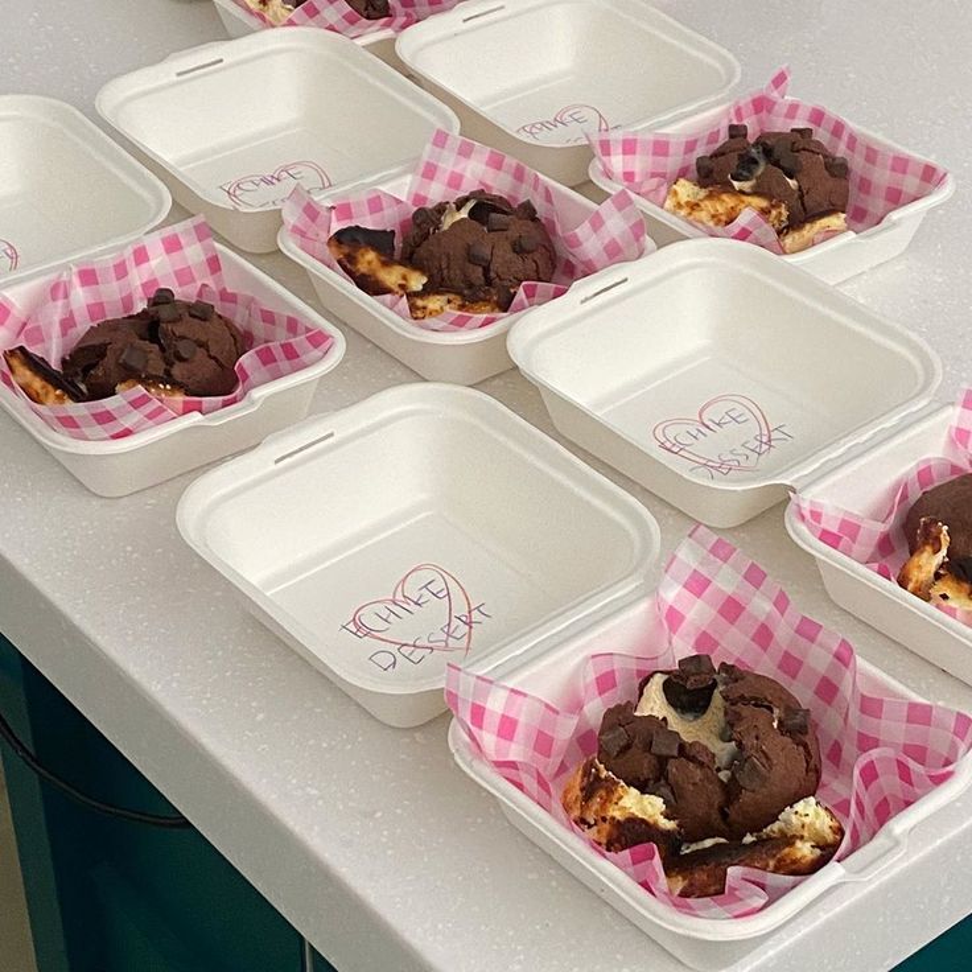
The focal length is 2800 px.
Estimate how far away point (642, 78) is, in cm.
141.6
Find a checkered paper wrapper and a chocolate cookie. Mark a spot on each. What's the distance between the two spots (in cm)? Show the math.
Checkered paper wrapper: at (452, 182), depth ≈ 125.5 cm
Chocolate cookie: at (708, 777), depth ≈ 95.1 cm
Offset in the image plane ≈ 25.1 cm
Depth offset = 125.5 - 95.1 = 30.4 cm
Distance = √(offset in the image plane² + depth offset²) = √(25.1² + 30.4²) = 39.4 cm
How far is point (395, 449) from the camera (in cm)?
113.1
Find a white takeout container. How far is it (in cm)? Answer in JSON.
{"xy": [415, 539], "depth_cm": 112.3}
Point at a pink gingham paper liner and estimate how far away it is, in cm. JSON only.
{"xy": [746, 638], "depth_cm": 101.4}
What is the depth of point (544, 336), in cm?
116.1
